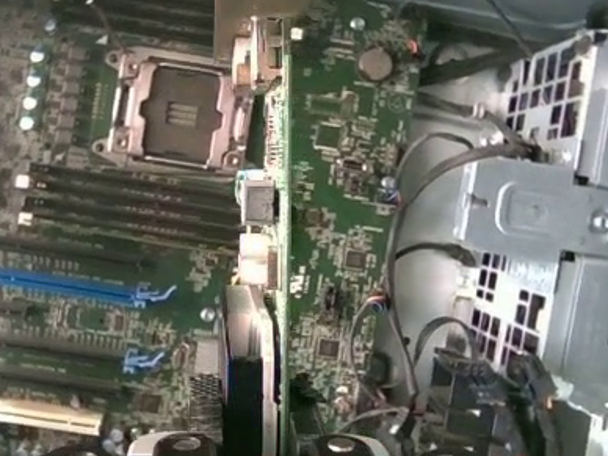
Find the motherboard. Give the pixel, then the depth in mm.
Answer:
(101, 232), 364 mm

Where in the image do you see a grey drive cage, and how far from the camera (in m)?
[602,218], 0.334 m

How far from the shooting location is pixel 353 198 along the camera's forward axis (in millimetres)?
397

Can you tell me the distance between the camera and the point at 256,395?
128mm

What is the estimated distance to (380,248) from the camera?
401mm

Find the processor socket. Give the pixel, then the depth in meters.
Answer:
(170, 107), 0.372 meters

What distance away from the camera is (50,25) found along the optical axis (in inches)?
14.09

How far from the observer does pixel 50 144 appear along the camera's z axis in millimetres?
363

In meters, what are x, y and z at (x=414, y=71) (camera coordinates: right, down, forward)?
(0.069, -0.099, 0.397)

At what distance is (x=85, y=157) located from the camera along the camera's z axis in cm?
36.7

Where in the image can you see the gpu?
(254, 295)

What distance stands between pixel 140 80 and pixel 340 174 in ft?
0.452

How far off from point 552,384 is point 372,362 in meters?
0.118

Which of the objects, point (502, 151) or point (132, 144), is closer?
point (502, 151)

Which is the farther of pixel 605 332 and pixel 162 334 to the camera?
pixel 162 334

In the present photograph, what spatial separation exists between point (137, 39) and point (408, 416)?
277 mm

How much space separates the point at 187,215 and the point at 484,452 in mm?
211

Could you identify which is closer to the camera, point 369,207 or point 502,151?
point 502,151

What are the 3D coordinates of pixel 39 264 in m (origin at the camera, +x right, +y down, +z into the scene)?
(-0.163, 0.023, 0.365)

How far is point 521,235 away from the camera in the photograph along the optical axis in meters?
0.330

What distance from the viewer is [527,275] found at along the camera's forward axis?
1.189 ft
